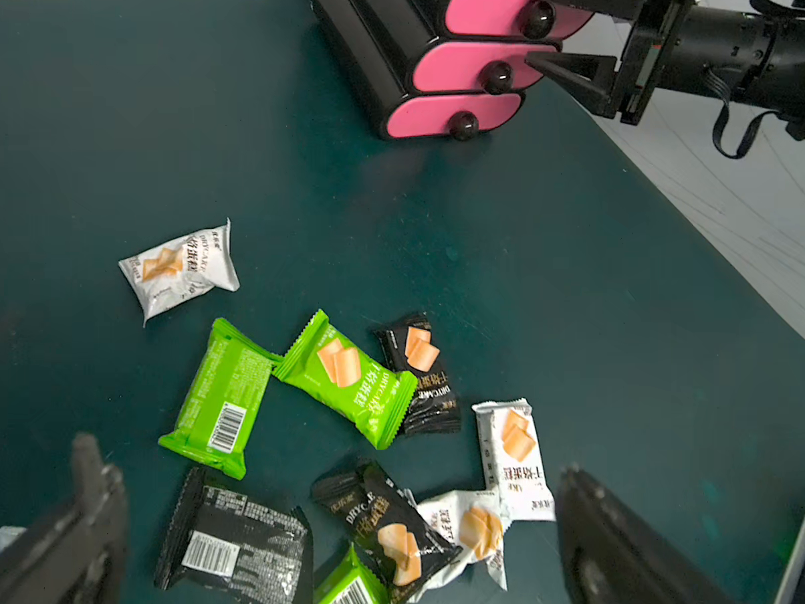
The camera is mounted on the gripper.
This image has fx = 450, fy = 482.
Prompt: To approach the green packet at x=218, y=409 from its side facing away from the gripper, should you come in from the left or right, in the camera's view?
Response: left

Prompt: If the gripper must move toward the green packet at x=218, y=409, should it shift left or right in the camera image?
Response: left

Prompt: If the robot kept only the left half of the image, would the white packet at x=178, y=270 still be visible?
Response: yes

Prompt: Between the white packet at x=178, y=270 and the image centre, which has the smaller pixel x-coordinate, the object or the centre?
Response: the object

